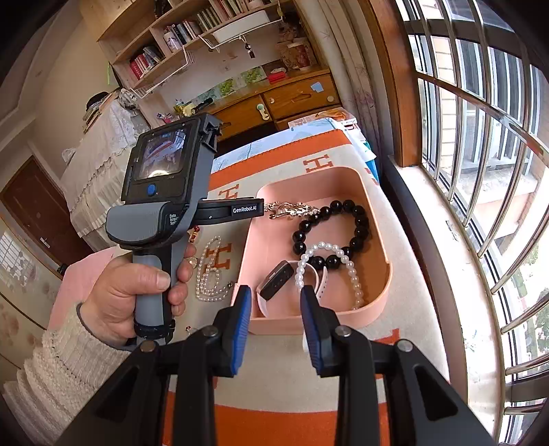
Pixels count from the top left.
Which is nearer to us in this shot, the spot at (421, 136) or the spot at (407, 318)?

the spot at (407, 318)

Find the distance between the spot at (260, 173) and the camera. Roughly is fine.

39 cm

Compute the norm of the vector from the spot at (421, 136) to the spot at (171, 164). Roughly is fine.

85 cm

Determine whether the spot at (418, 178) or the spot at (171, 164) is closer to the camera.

the spot at (171, 164)

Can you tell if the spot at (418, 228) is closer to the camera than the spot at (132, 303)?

no

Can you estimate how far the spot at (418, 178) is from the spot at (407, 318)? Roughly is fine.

76 cm

